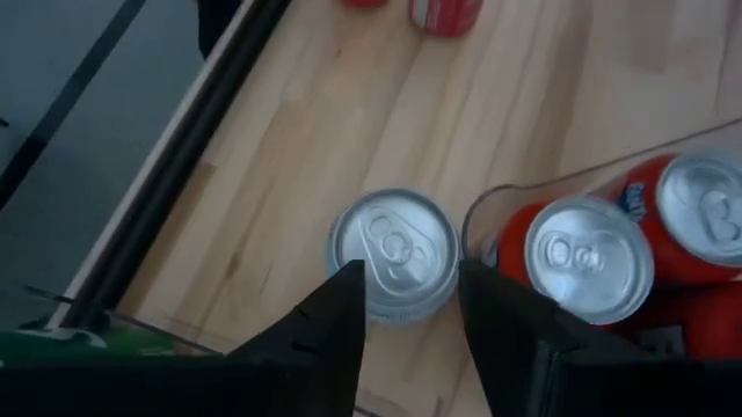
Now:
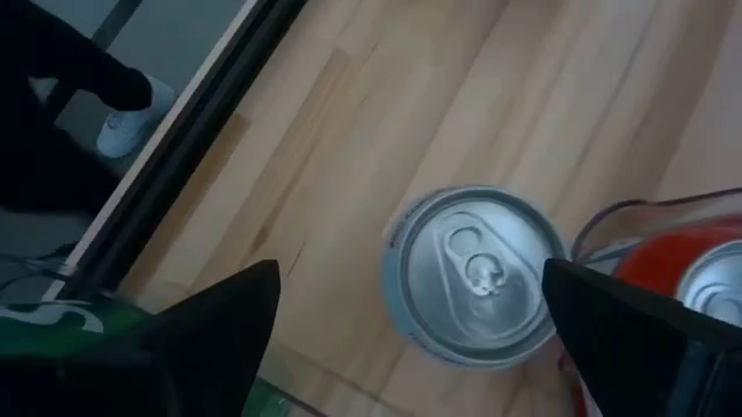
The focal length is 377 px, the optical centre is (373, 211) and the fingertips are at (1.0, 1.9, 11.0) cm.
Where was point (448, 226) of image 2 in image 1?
[367, 217]
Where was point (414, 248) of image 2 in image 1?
[345, 237]
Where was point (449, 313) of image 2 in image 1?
[375, 279]
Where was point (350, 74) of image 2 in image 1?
[296, 120]
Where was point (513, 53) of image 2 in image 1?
[429, 86]
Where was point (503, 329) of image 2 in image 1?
[416, 286]
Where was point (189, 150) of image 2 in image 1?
[165, 194]
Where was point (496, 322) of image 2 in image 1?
[410, 281]
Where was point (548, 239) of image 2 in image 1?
[439, 217]
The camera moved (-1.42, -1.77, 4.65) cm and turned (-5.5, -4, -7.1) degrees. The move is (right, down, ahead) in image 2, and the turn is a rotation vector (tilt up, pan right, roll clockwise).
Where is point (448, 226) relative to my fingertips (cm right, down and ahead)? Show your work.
Match in image 1: (367, 217)
Lens distortion: small
Corrected for the turn = (367, 217) rotated by (5.5, 4, 7.1) degrees = (395, 182)
Disparity in x = 395 - 448 = -53 px
Pixels from centre = 395 - 373 = 22 px
Depth = (focal length × move right - pixels from centre × move ahead) / disparity = (377 × (-1.42) - 22 × 4.65) / (-53) = (-535.34 - 102.3) / (-53) = -637.64 / (-53) = 12.0 cm
Right of the camera = (x - centre x) × depth / focal length = (448 - 373) × 12.0 / 377 = 2.4 cm
Down from the camera = (y - centre y) × depth / focal length = (226 - 211) × 12.0 / 377 = 0.5 cm
Offset = (right, down, depth) - fingertips = (2.4, 0.5, 12.0) - (1.0, 1.9, 11.0) = (1.4, -1.4, 1.0) cm
Is that point where the fingertips would close? maybe
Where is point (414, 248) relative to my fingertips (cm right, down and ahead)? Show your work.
Match in image 1: (345, 237)
Lens distortion: small
Corrected for the turn = (345, 237) rotated by (5.5, 4, 7.1) degrees = (371, 199)
Disparity in y = 199 - 248 = -49 px
Pixels from centre = 199 - 211 = -12 px
Depth = (focal length × move down - pixels from centre × move ahead) / disparity = (377 × (-1.77) - (-12) × 4.65) / (-49) = (-667.29 - (-55.8)) / (-49) = -611.49 / (-49) = 12.5 cm
Right of the camera = (x - centre x) × depth / focal length = (414 - 373) × 12.5 / 377 = 1.4 cm
Down from the camera = (y - centre y) × depth / focal length = (248 - 211) × 12.5 / 377 = 1.2 cm
Offset = (right, down, depth) - fingertips = (1.4, 1.2, 12.5) - (1.0, 1.9, 11.0) = (0.4, -0.7, 1.5) cm
Is that point where the fingertips would close? no
